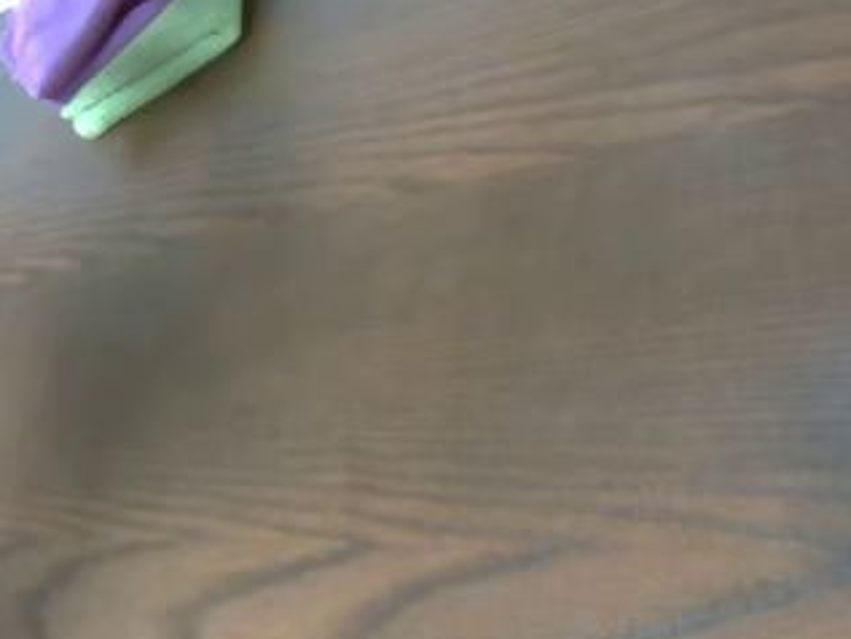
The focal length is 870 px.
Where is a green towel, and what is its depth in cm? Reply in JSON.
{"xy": [191, 33], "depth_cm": 56.5}
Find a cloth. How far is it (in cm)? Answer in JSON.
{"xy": [114, 33], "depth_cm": 58.9}
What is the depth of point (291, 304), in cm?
43.3
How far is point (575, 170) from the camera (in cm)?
37.8
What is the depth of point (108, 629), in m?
0.402
